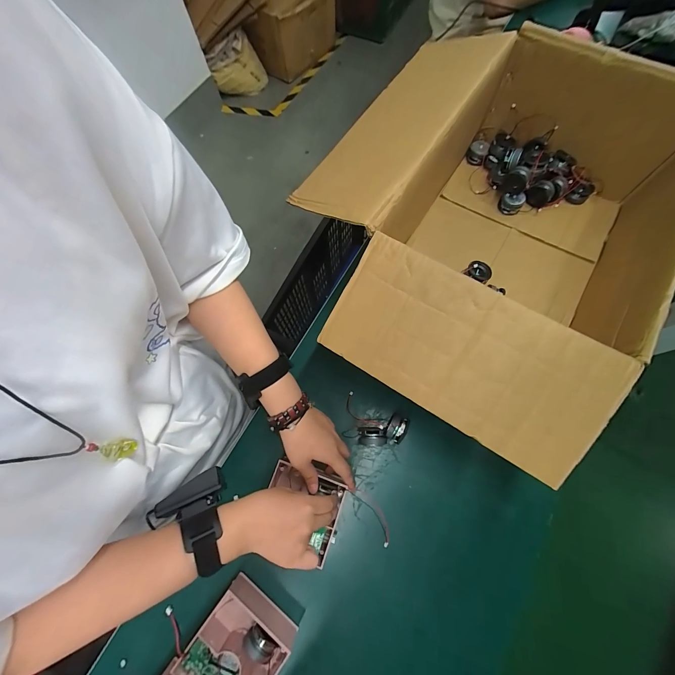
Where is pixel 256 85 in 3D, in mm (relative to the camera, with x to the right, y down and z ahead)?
(-449, -1407, 1727)

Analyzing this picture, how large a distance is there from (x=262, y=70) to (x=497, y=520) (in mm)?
2272

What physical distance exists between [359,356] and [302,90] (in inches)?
75.63

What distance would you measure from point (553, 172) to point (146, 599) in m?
0.79

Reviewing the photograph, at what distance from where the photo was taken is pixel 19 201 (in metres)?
0.14

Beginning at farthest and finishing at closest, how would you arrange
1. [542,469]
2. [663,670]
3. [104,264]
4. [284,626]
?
[663,670] → [284,626] → [542,469] → [104,264]

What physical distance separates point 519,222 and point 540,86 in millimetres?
196

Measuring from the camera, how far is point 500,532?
42.4cm

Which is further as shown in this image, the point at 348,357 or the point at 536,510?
the point at 536,510

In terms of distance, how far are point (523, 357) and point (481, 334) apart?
0.147ft

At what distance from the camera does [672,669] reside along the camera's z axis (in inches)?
17.64

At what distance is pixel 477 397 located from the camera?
0.33m

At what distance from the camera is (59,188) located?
155 mm

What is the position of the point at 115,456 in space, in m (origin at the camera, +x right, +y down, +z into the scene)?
(-0.174, 0.094, 0.243)

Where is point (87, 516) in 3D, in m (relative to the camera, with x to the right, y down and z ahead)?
(-0.182, 0.130, 0.225)

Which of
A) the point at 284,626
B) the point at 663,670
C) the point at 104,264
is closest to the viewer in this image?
the point at 104,264

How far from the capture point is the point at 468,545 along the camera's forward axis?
425 mm

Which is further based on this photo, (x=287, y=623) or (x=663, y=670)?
(x=663, y=670)

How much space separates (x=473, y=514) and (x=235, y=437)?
0.36 m

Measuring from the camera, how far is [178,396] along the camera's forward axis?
13.21 inches

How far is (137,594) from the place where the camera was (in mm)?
271

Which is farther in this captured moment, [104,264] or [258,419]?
[258,419]

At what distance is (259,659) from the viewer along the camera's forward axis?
0.35m
